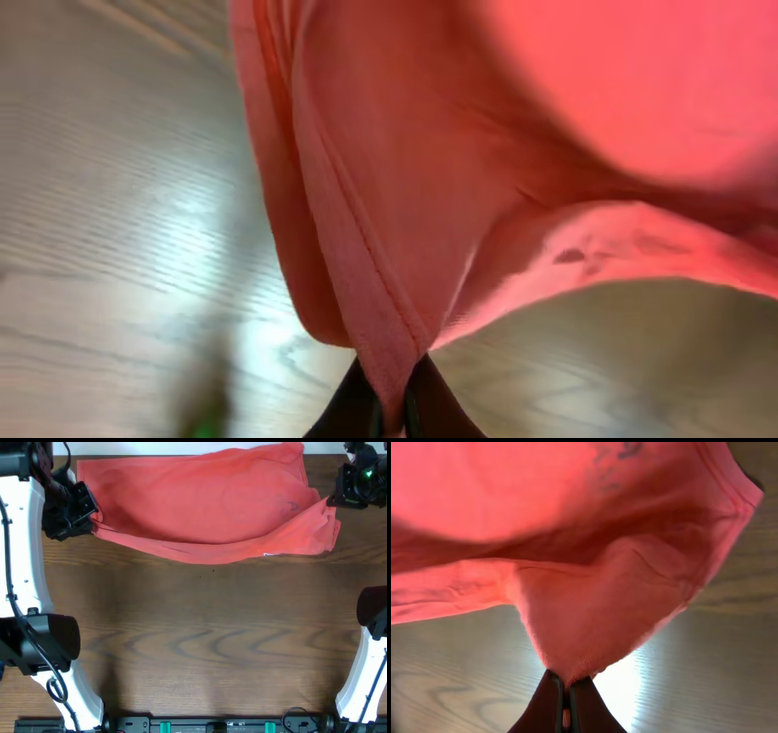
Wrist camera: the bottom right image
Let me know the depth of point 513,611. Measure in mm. Around 361 millimetres.
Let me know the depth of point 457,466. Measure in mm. Around 312 millimetres.
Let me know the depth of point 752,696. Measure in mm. Around 301 millimetres.
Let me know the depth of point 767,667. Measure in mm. Around 290 millimetres.
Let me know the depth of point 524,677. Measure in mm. Around 384 millimetres.
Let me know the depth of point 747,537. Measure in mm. Around 267 millimetres.
